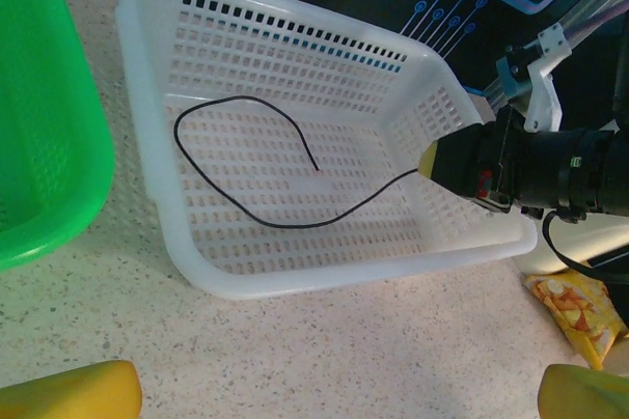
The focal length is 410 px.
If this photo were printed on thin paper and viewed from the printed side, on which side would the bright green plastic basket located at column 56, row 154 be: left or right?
Left.
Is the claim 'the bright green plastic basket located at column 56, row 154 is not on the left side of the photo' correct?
No.
